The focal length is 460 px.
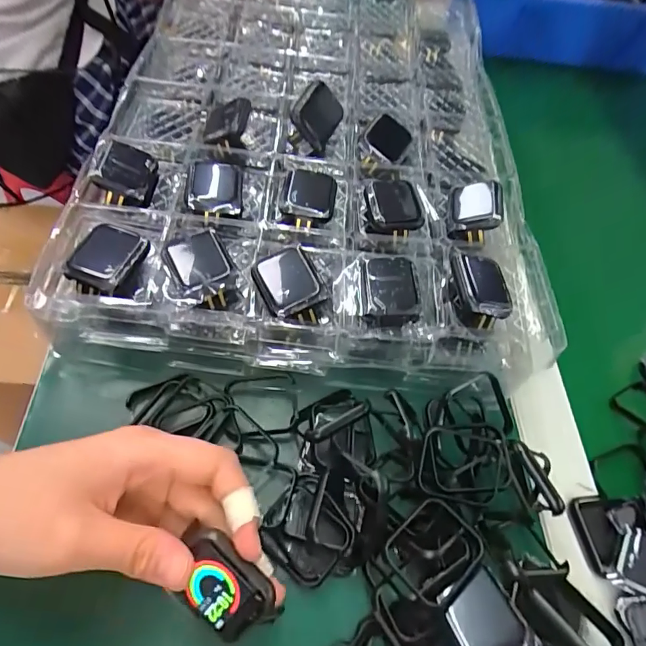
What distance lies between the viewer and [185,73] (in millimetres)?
401

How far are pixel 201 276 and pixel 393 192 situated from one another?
0.142 meters

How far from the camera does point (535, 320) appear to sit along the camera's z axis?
0.923ft

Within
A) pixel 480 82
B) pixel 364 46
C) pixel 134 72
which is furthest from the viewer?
pixel 364 46

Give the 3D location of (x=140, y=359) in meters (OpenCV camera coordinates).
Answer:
(-0.113, 0.023, 0.286)

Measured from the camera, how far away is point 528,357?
281 millimetres

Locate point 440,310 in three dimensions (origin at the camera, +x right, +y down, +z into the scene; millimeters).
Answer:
(73, -7, 285)

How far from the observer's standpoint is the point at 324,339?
0.276 metres

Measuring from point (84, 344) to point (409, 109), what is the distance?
0.320m

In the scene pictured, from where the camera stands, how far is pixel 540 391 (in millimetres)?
275

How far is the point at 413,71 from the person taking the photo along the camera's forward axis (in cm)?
41.6

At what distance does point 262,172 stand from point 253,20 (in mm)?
243

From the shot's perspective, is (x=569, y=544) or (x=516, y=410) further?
(x=516, y=410)

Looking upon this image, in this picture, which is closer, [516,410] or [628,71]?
[516,410]

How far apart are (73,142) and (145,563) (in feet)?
2.368

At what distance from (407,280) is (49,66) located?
2.122ft

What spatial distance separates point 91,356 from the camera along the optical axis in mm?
288

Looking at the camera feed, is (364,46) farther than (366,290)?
Yes

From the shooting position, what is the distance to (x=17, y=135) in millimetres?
697

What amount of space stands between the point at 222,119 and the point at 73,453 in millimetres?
255

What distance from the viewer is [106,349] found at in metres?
0.285

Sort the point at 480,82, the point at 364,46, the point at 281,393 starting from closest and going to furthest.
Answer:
1. the point at 281,393
2. the point at 480,82
3. the point at 364,46

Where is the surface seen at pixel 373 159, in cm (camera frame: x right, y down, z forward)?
(3.7, -12.0, 34.1)
